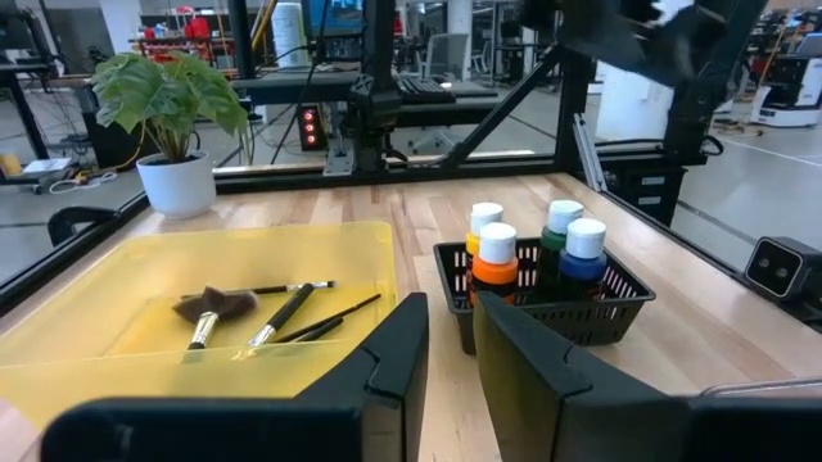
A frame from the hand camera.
Operator: Is the small black basket near 592,321 positioned on the right or on the left of the yellow tray near 98,345, as seen in the image? Format: JSON
Robot: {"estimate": "right"}
Operator: To end up at the paint bottle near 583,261, should the yellow tray near 98,345 be nudged left or right? Format: JSON
Robot: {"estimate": "right"}
Operator: Where is the yellow tray near 98,345 vertically in the frame compared to the paint bottle, up or down? Format: JSON
Robot: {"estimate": "down"}
Operator: I need to know whether the paint bottle is too wide for fingers that open to 1 cm. Is it? Format: JSON
Robot: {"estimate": true}
